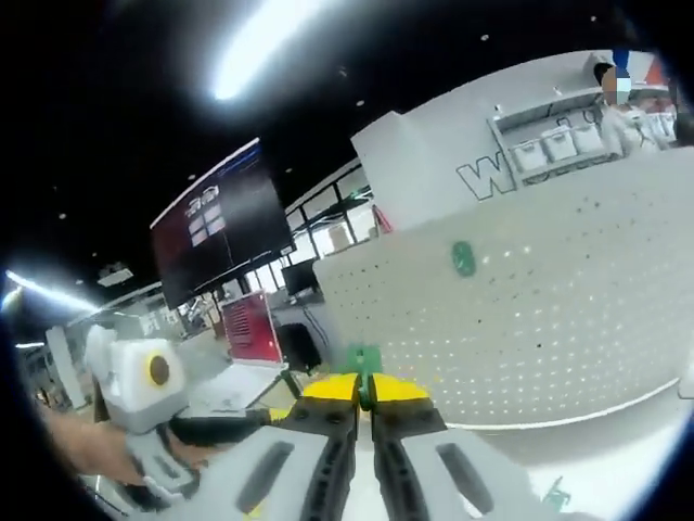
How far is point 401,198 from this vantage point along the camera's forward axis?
2730 mm

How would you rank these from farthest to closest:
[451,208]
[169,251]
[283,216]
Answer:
1. [451,208]
2. [169,251]
3. [283,216]

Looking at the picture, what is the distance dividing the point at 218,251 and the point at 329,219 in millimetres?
3976

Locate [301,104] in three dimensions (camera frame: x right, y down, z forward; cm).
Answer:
(-63.4, -171.8, 193.9)

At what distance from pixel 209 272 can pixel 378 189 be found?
255.6 cm

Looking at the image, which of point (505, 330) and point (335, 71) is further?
point (335, 71)

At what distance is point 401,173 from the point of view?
2649 millimetres

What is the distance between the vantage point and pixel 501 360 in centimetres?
25.5

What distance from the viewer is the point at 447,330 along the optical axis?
0.972ft

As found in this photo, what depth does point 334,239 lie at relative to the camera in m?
4.478

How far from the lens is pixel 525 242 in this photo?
8.12 inches

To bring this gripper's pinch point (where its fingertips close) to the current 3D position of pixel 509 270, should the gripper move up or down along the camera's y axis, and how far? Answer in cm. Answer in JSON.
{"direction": "up", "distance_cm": 5.0}

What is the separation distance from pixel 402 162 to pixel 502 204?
106.75 inches

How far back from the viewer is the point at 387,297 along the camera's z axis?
1.123 feet

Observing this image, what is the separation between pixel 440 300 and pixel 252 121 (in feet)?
8.485

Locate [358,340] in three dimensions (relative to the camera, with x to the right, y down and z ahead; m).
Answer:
(-0.006, 0.137, 0.411)

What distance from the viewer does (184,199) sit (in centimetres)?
58.0

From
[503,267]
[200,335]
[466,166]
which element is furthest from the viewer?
[200,335]

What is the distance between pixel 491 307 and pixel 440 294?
7.1 cm

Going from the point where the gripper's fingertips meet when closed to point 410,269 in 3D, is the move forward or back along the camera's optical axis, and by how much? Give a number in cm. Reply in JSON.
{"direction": "forward", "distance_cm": 17.8}

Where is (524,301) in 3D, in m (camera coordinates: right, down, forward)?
(0.194, 0.041, 0.222)

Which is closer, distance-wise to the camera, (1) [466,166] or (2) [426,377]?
(2) [426,377]

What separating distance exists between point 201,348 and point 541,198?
4.400 metres

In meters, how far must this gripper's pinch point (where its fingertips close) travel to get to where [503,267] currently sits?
0.191

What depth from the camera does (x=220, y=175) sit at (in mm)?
556

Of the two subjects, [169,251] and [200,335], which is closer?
[169,251]

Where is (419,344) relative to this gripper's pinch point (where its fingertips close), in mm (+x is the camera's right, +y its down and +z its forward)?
(77, 65, 204)
